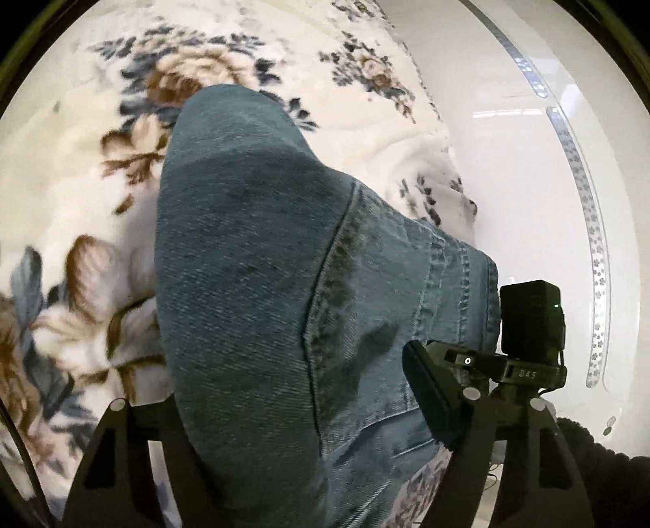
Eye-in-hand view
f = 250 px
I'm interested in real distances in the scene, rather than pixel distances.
distance from pixel column 172, row 431 to pixel column 506, row 224 is roughly 64 cm
The direct distance between pixel column 173, row 449 and pixel column 191, row 285 works out to 5 cm.
Going straight from pixel column 428, row 78 to pixel column 226, row 233 covers 83 cm.
Of pixel column 226, row 233 and pixel column 428, row 78, the shallower in depth is pixel column 226, row 233.
Depth-wise, of pixel column 506, row 224 and pixel column 191, row 285, the nearer is pixel column 191, row 285.
